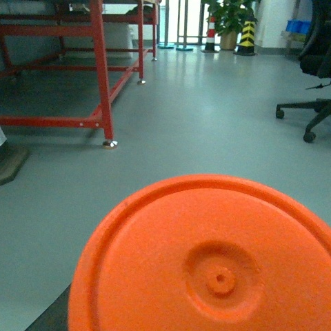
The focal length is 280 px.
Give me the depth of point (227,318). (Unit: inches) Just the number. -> 3.3
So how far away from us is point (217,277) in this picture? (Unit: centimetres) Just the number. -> 9.2
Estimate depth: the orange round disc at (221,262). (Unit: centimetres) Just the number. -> 9.6
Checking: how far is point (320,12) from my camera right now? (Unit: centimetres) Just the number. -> 148.1
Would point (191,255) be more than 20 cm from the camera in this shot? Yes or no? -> no
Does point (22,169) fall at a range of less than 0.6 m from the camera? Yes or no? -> no
